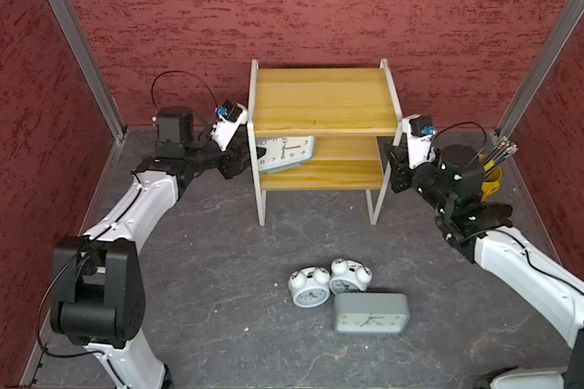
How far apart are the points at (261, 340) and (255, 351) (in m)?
0.024
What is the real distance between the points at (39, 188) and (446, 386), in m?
0.949
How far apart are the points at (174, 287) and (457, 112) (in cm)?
93.5
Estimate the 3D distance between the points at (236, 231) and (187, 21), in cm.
53.3
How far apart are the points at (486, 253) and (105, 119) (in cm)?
107.5
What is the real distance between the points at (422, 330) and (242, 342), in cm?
38.5
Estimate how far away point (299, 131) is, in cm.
76.9
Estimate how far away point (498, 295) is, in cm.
91.2
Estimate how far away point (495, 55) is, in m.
1.074
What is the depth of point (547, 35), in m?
1.020
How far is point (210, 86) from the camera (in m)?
1.146
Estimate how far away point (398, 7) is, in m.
0.958
